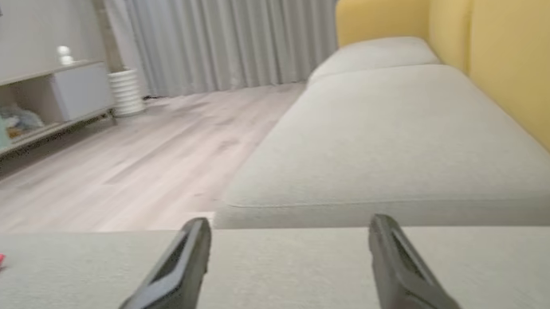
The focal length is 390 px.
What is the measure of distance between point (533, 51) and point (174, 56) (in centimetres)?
365.7

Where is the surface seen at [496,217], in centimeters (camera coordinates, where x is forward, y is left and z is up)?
(51.8, -29.9, -8.6)

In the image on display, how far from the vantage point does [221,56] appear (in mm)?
3926

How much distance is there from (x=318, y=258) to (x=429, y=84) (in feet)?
2.901

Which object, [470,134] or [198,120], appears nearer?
[470,134]

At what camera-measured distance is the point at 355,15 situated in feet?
9.379

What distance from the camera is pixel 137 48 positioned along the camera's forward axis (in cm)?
408.6

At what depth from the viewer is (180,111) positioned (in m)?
3.254

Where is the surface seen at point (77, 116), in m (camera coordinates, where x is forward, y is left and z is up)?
(2.783, 1.360, 0.255)

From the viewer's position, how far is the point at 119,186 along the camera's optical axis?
5.948 feet

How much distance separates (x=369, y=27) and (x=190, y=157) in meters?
1.596

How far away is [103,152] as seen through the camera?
2433 millimetres

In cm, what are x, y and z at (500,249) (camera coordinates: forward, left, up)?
(33.9, -20.1, -8.5)

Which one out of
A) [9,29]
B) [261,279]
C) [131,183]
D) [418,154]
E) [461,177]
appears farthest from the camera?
[9,29]

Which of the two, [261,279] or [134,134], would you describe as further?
[134,134]

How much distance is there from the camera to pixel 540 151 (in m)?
0.615

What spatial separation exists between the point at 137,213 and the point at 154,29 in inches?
116.08

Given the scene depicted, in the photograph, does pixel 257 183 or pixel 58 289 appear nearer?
pixel 58 289

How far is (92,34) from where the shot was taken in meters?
3.447

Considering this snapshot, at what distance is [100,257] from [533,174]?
1.917ft

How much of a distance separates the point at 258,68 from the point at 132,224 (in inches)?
107.18

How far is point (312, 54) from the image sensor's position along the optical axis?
371.4 cm

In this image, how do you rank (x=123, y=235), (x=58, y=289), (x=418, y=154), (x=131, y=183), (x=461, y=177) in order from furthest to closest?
(x=131, y=183) → (x=418, y=154) → (x=461, y=177) → (x=123, y=235) → (x=58, y=289)
